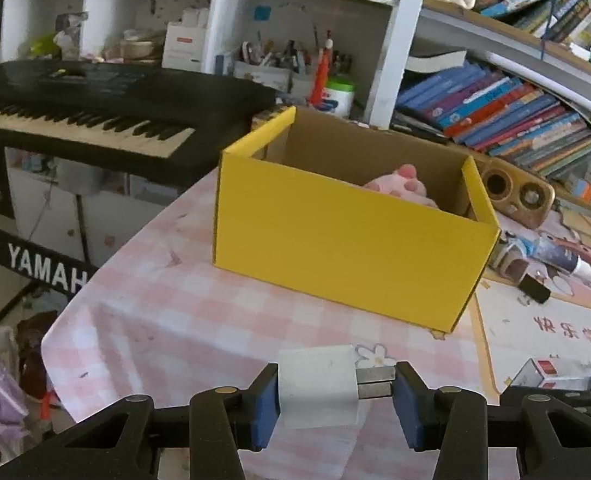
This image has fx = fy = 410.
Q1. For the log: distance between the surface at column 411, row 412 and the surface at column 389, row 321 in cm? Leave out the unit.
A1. 27.0

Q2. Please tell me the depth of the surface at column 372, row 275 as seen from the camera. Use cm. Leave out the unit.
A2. 34.5

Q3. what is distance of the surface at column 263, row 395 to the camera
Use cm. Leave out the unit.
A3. 10.3

